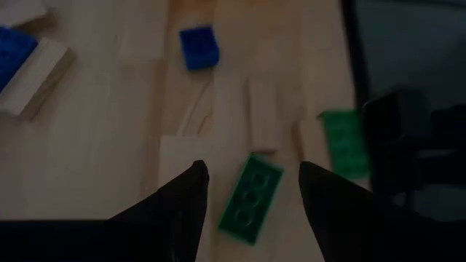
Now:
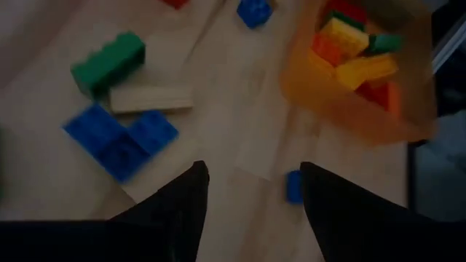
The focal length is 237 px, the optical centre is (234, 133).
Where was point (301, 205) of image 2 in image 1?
[207, 72]
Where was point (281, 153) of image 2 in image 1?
[171, 31]
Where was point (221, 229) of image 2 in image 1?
[119, 118]
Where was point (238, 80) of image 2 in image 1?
out of view
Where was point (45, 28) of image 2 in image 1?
out of view
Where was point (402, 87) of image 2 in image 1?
out of view
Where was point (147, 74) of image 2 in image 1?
out of view
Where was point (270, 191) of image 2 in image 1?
[166, 69]
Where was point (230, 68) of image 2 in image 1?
out of view
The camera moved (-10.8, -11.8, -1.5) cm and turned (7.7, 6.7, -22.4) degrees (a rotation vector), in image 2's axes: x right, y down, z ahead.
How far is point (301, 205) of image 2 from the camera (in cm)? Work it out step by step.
In image 1: (207, 72)
Lens distortion: small
Without the rotation = (207, 72) rotated by (-7.7, -6.7, 22.4) degrees = (199, 93)
Disparity in y = 93 - 205 = -112 px
Pixels from centre = 93 - 133 = -40 px
Depth = (focal length · move down - pixels from centre · move ahead) / disparity = (237 · (-11.8) - (-40) · (-1.5)) / (-112) = (-2796.6 - 60) / (-112) = -2856.6 / (-112) = 25.5 cm
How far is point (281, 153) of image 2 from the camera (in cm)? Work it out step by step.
In image 1: (171, 31)
Lens distortion: small
Without the rotation = (171, 31) rotated by (-7.7, -6.7, 22.4) degrees = (182, 43)
Disparity in y = 43 - 153 = -110 px
Pixels from centre = 43 - 133 = -90 px
Depth = (focal length · move down - pixels from centre · move ahead) / disparity = (237 · (-11.8) - (-90) · (-1.5)) / (-110) = (-2796.6 - 135) / (-110) = -2931.6 / (-110) = 26.7 cm
